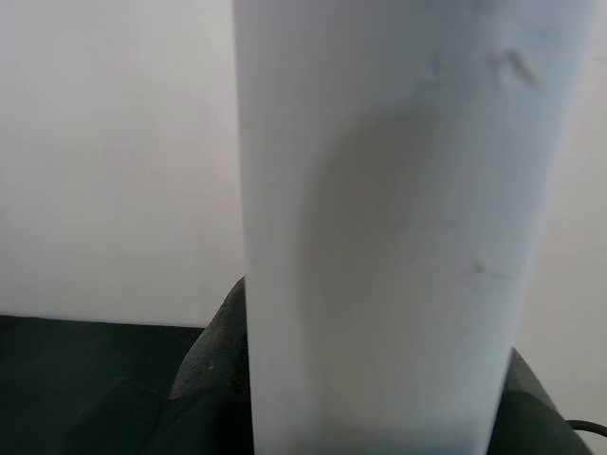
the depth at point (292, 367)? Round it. Point (292, 367) sits about 7 cm away.
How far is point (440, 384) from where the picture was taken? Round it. Maybe 7 cm.
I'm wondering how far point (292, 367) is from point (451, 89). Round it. Straight line: 5 cm.
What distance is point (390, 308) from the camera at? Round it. I'd say 6 cm.
